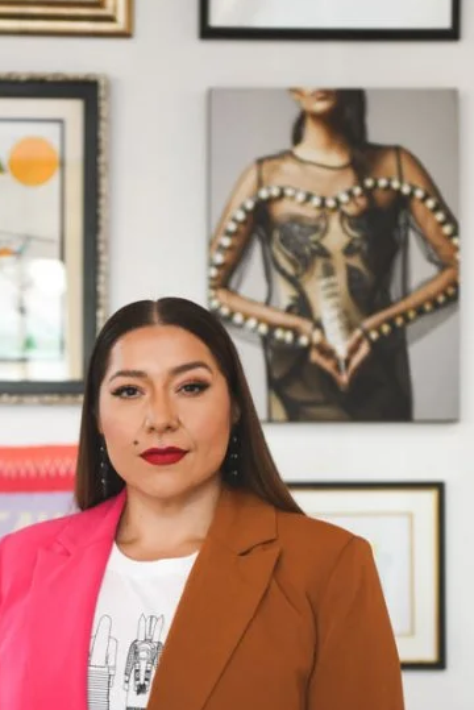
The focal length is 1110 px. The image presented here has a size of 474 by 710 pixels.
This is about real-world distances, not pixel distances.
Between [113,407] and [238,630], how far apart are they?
30 centimetres

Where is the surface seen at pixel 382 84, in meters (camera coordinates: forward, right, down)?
(1.99, 0.25, -0.47)

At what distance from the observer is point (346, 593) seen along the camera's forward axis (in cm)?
123

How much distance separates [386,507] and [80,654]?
824 mm

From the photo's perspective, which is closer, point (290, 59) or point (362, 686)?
point (362, 686)

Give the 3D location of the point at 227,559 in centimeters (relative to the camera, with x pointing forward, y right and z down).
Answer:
(125, -1, 23)

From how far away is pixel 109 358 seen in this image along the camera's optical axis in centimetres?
132

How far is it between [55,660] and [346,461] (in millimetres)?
826

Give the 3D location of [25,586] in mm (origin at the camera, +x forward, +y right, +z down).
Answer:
(1320, -256, 281)

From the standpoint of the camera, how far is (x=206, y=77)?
196 cm

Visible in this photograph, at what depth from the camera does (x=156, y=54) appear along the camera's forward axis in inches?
77.0

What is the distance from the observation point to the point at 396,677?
48.3 inches

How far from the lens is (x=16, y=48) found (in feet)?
6.36

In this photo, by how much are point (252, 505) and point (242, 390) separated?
0.45ft

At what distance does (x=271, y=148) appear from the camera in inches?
76.5

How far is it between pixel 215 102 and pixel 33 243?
391mm

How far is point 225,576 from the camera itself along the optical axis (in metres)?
1.23

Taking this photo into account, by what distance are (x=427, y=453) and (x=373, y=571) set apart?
693 mm

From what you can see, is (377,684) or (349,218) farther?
(349,218)

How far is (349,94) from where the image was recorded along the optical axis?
1963mm
